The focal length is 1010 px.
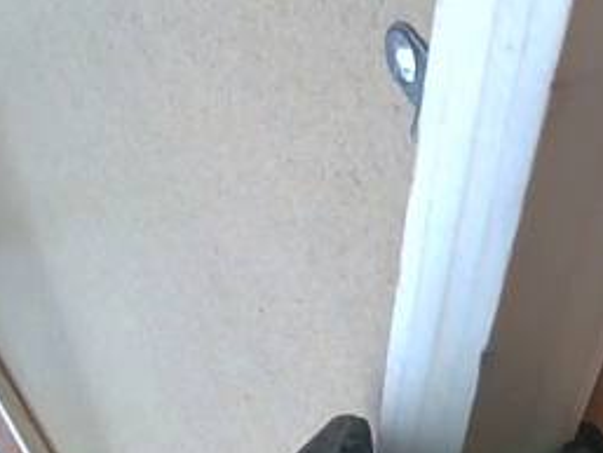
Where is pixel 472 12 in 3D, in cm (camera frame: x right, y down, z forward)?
(1.6, -2.0, 9.6)

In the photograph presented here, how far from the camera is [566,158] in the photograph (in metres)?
0.098

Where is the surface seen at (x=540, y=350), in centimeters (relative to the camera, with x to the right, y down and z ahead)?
(2.8, 1.5, 11.5)

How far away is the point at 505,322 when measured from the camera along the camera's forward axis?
0.355ft

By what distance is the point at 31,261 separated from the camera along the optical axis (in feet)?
1.273

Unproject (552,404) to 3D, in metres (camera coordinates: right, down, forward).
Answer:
(0.032, 0.022, 0.123)

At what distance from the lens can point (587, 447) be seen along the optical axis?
124mm

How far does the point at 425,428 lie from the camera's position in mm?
123

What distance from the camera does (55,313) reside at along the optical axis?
0.389 m

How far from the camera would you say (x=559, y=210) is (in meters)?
0.102

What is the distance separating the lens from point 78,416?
0.417 metres

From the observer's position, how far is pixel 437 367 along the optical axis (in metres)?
0.118
